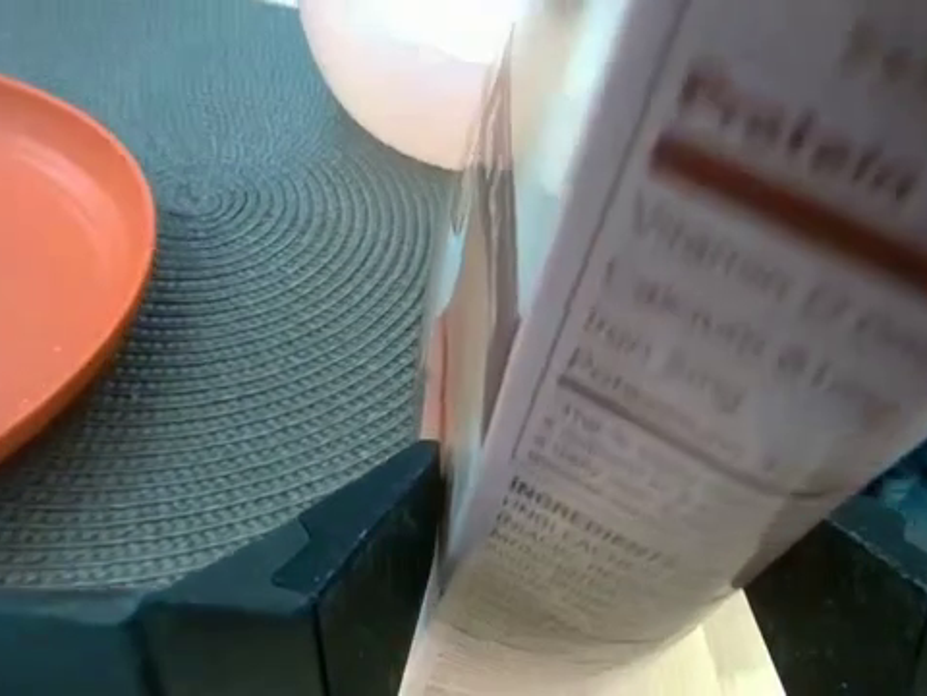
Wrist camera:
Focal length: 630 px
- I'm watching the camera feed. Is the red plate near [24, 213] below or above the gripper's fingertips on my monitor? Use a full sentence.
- The red plate near [24, 213] appears above the gripper's fingertips in the image.
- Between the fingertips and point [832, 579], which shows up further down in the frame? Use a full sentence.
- Point [832, 579] is further down in the frame.
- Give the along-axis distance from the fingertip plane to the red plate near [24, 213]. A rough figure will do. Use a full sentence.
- Along the tool axis, the red plate near [24, 213] sits beyond the tool tip by 13 cm.
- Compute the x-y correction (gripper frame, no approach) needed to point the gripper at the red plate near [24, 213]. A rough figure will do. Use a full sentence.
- The alignment correction needed for the red plate near [24, 213] in gripper coordinates is 19 cm left and 3 cm up.
